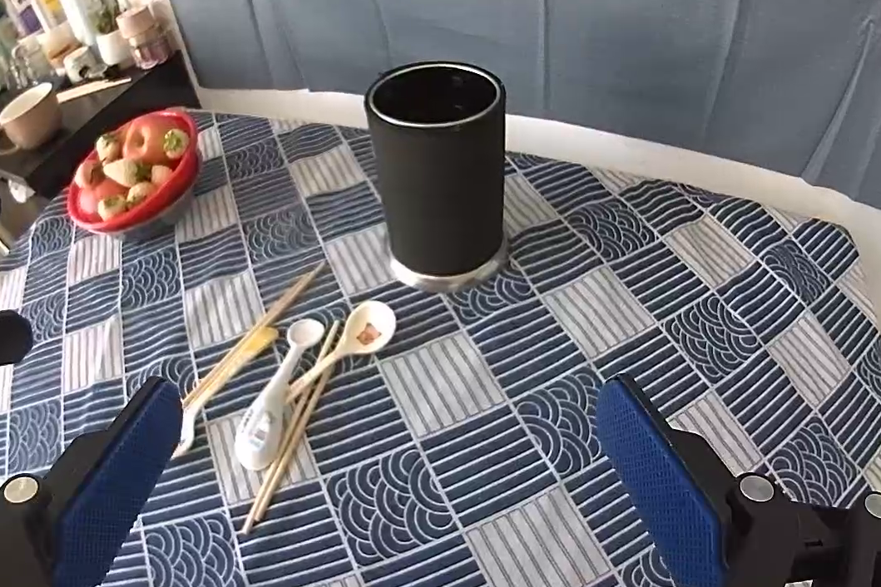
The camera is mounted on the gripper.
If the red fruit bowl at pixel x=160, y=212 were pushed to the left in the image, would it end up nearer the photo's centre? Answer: No
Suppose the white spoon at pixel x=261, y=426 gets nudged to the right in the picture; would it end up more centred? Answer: Yes
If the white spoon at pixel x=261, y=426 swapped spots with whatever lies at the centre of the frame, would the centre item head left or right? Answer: Left
